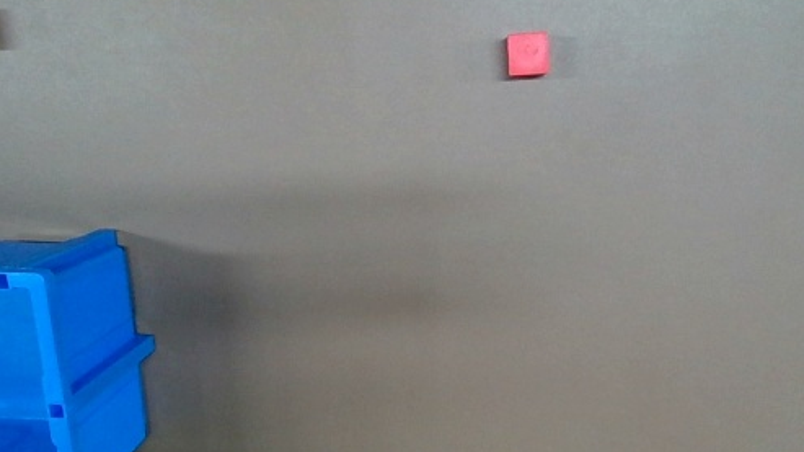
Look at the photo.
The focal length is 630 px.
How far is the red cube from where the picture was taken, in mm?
556 millimeters
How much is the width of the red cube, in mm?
39 millimeters
